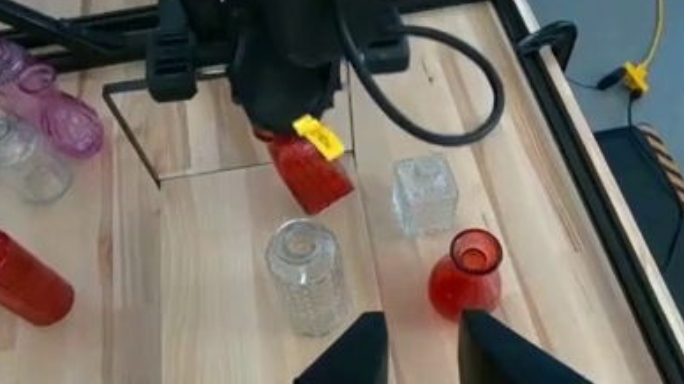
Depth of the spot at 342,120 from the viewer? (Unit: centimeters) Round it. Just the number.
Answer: 68
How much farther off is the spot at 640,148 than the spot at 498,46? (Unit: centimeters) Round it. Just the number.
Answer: 91
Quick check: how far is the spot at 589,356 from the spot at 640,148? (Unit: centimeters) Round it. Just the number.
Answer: 131
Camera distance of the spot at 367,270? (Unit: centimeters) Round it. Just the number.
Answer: 53
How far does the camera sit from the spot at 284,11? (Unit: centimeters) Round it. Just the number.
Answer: 28
